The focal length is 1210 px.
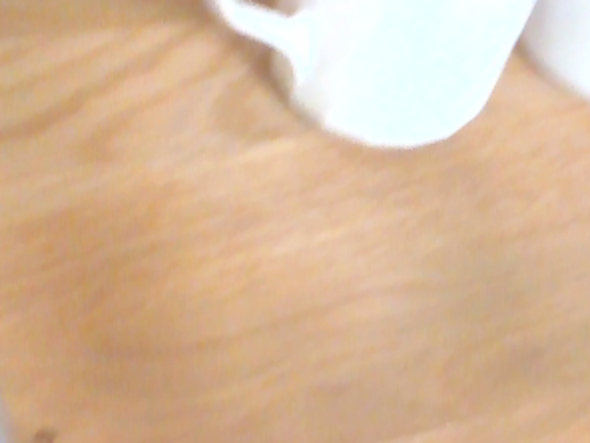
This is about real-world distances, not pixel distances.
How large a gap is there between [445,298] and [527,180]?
0.052 m

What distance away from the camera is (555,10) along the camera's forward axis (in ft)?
1.162

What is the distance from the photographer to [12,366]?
0.283 metres

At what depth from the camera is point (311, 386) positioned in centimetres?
29.1

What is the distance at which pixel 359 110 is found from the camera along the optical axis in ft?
1.084

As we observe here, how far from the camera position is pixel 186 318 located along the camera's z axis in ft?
0.976

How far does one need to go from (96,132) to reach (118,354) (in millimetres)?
68

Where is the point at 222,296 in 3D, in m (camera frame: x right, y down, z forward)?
(-0.018, 0.019, 0.303)

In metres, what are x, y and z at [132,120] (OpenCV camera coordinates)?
(-0.043, -0.027, 0.333)

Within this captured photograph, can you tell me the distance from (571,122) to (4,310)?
0.173 m

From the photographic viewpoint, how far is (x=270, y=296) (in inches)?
12.03

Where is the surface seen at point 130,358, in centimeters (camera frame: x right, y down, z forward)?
(-3.8, 3.2, 28.8)

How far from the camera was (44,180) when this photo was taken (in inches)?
12.46

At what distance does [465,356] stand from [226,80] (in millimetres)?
107

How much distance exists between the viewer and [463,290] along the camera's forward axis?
31.6 centimetres

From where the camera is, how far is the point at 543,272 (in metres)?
0.324

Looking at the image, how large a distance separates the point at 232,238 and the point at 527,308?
80 mm

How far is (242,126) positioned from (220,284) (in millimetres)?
54
